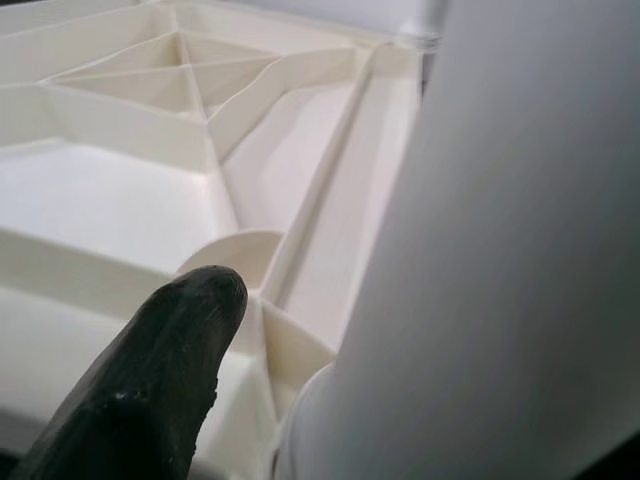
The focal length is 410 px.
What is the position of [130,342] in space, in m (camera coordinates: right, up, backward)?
(-0.032, -0.018, -0.067)

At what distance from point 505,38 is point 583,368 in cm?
8.0

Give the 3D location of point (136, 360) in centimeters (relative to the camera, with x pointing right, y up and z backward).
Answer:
(-2.8, -1.9, -6.1)

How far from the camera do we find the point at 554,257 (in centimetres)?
7.5

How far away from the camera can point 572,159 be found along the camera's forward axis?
0.075 meters

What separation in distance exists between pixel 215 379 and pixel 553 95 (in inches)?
3.52

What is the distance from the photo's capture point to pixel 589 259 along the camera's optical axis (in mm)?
72

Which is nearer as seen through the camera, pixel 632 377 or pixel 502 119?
pixel 632 377

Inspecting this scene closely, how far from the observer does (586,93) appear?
0.077 m

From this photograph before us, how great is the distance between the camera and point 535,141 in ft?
0.268

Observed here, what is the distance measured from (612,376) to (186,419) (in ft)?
0.234

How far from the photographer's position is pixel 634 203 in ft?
0.224

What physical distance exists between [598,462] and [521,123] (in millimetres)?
64

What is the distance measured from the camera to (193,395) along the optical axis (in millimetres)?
68

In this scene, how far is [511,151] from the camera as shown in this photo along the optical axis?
0.281 feet

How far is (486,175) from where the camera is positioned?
3.55 inches

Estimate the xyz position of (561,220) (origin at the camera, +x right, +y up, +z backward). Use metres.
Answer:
(0.045, 0.003, -0.075)
